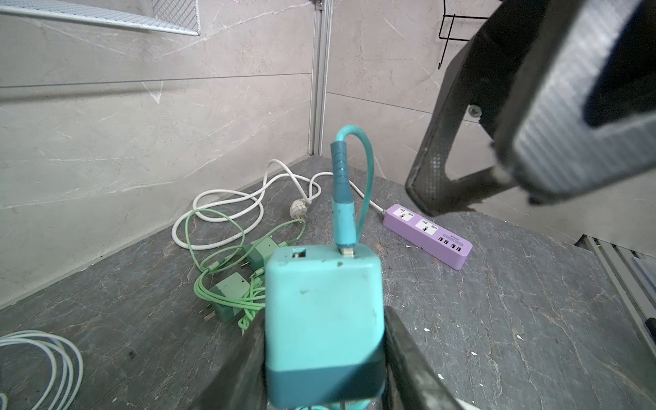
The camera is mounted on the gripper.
**how far away is the charger seen at (321, 301) from the lilac power strip seen at (429, 236)
Measure in cm. Leave out the unit.**
39.1

**Which one is closer to the lens, the lilac power strip seen at (429, 236) or the charger seen at (321, 301), in this image?**
charger

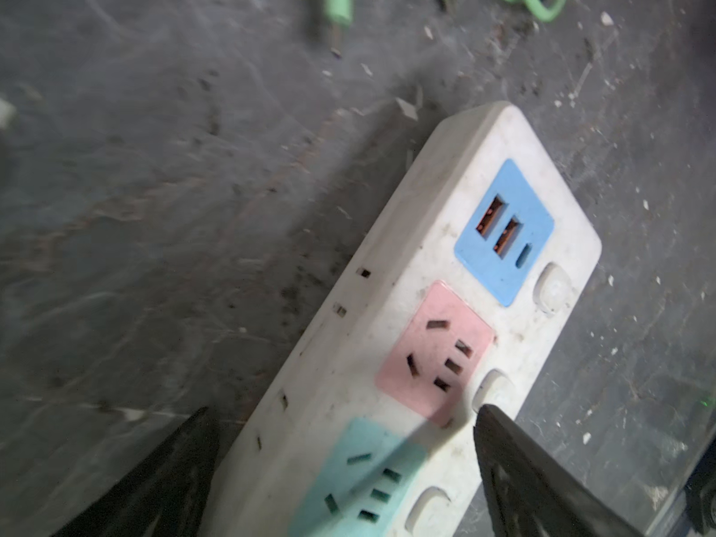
**how far away is the pink socket panel seen at (435, 354) from the teal socket panel seen at (356, 479)
Measure in cm. Leave out the unit.**
4.0

**Which one is closer to the lens, the blue USB panel seen at (505, 233) or pixel (687, 350), in this image?**
blue USB panel seen at (505, 233)

